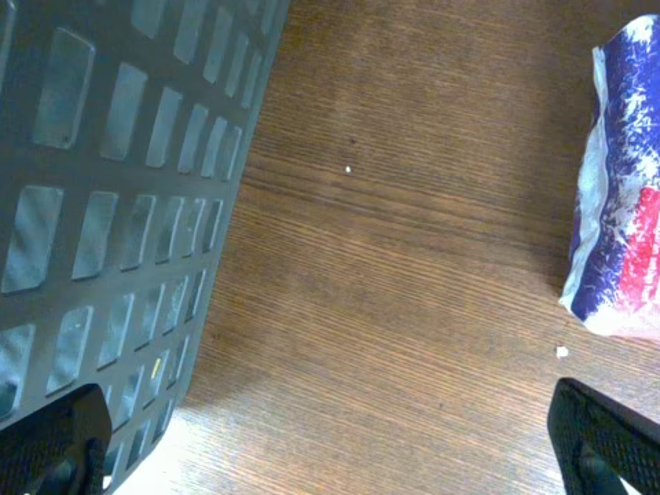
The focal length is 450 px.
### How far does the spot at (311, 241) lie from the point of view of this shot?
26.7 cm

### From the camera's point of view, is the spot at (136, 340) or the spot at (520, 135) farther away?
the spot at (520, 135)

### How far is the spot at (171, 340) from me, looking through this camera?
21.6 cm

### What's the camera depth reading for the spot at (580, 341)?
23.5 cm

### Determine whether the spot at (594, 30) is positioned at a distance of less than 10 cm from the camera. Write 1 for yes and 0 for no.
0

### I want to know how far the spot at (525, 172) is from the camera.
23.9 cm

### distance the spot at (594, 30) and the spot at (525, 172)
8.0 cm

